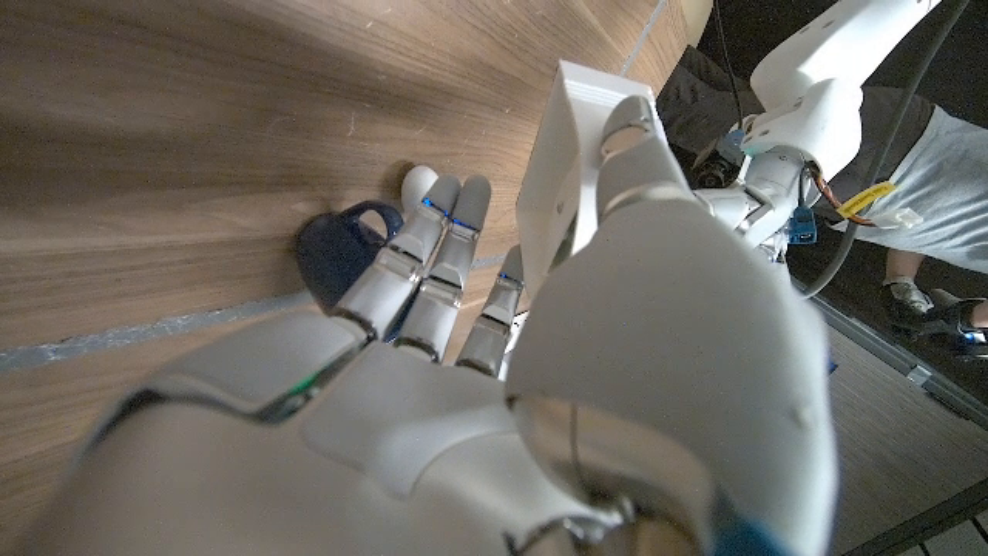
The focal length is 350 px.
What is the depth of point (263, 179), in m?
0.27
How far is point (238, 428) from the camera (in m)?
0.05
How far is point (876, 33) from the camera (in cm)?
29.6
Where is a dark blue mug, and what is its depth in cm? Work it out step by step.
Position in the image: (343, 254)
Endpoints: (304, 283), (374, 201)
Apparent span = √((374 - 304)² + (283 - 201)²) = 108 px
Physical span ≈ 9.4 cm
Depth = focal length × physical span / apparent span = 350 × 9.4 / 108 = 30.5 cm
